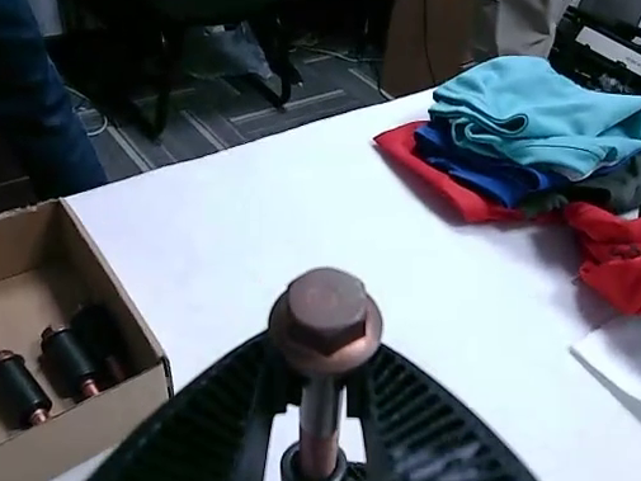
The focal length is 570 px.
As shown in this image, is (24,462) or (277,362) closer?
(277,362)

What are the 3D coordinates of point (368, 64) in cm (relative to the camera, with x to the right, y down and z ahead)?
(21.4, -78.2, 254.4)

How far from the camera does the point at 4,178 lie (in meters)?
1.313

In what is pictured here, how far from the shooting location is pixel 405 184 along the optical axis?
519mm

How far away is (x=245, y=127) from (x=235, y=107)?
0.478 ft

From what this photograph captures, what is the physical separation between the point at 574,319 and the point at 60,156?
1.031 m

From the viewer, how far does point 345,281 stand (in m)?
0.119

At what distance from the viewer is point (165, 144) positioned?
6.262 feet

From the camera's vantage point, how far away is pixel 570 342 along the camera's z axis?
1.291 feet

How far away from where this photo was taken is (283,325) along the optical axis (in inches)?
4.61

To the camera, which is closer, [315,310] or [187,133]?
[315,310]

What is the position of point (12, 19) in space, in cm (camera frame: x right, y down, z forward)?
(-48.9, -35.1, 93.9)

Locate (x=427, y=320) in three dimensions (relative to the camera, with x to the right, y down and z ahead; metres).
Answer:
(0.075, 0.056, 0.397)

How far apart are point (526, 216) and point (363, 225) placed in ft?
0.451

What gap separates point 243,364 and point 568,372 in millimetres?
320

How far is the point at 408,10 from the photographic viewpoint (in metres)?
2.185

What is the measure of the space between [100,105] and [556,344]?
6.505 feet

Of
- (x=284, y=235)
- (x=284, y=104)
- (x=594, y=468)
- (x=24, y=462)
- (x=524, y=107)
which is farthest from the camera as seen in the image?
(x=284, y=104)

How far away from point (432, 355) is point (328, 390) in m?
0.269

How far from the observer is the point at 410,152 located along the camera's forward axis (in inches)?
21.26

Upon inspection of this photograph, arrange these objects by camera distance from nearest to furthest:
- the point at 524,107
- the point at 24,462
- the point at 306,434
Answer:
the point at 306,434
the point at 24,462
the point at 524,107

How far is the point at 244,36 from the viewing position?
261.9 cm

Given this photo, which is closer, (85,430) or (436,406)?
(436,406)
